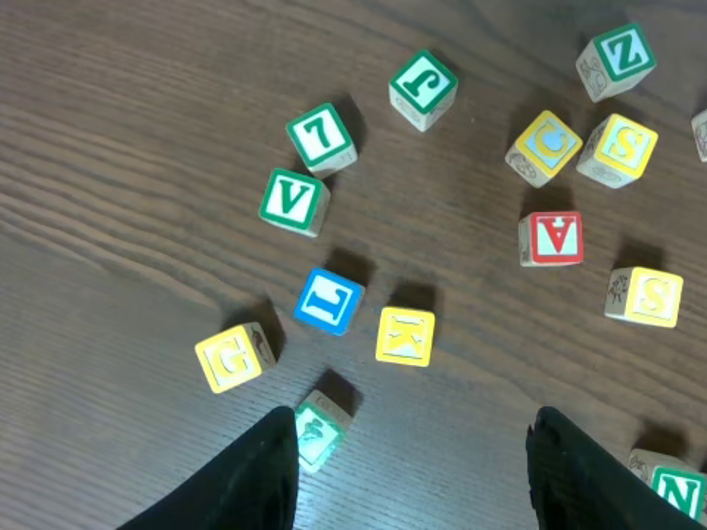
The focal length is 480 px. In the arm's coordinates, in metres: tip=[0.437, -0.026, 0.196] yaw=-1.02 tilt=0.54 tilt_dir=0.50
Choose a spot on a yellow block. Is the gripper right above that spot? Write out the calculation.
Yellow block: at (408, 324)
Going straight down, the gripper lands at: (399, 353)
Gap right in the image ≈ 0.005 m
Gap up in the image ≈ 0.017 m
Image right, in the arm's axes = (cos(yaw), sin(yaw)) = (cos(-1.02), sin(-1.02)) = (0.523, -0.852)
Image up, in the arm's axes = (-sin(yaw), cos(yaw)) = (0.852, 0.523)
Move = gap right * image right + gap up * image up = 0.005 * (0.523, -0.852) + 0.017 * (0.852, 0.523) = (0.017, 0.005) m
Goal = tip + move = (0.437, -0.026) + (0.017, 0.005) = (0.454, -0.021) m
Length of the move = sqrt(0.017^2 + 0.005^2) = 0.018 m
Lined up (within 0.02 m)? 0.018 < 0.02, so yes
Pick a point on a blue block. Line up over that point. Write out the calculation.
Blue block: at (329, 301)
Going straight down, the gripper lands at: (399, 353)
Gap right in the image ≈ -0.039 m
Gap up in the image ≈ 0.029 m
Image right, in the arm's axes = (cos(yaw), sin(yaw)) = (cos(-1.02), sin(-1.02)) = (0.523, -0.852)
Image up, in the arm's axes = (-sin(yaw), cos(yaw)) = (0.852, 0.523)
Move = gap right * image right + gap up * image up = -0.039 * (0.523, -0.852) + 0.029 * (0.852, 0.523) = (0.004, 0.048) m
Goal = tip + move = (0.437, -0.026) + (0.004, 0.048) = (0.441, 0.022) m
Length of the move = sqrt(0.004^2 + 0.048^2) = 0.048 m
Lined up before moving (within 0.02 m)? 0.048 >= 0.02, so no
